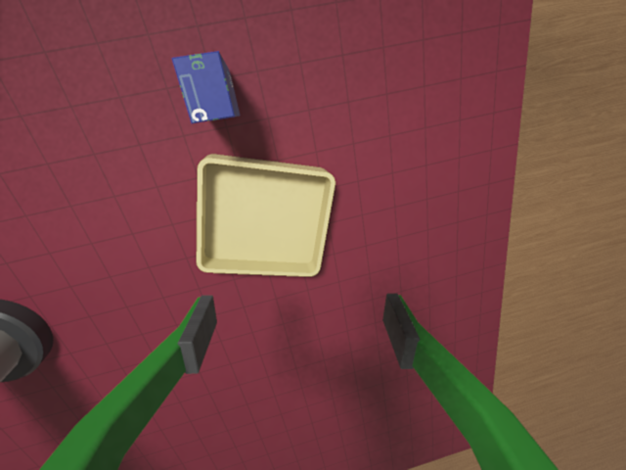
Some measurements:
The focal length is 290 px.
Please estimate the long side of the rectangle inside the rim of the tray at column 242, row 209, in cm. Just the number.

11.4

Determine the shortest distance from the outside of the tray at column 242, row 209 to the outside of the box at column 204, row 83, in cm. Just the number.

2.9

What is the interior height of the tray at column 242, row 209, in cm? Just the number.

2.2

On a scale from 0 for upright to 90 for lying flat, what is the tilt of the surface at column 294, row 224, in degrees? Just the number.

90

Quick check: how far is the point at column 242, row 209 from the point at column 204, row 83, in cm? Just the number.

13.0

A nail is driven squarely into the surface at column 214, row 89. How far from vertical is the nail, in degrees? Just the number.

0

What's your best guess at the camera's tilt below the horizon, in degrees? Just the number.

65

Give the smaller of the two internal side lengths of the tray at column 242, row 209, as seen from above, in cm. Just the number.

10.1

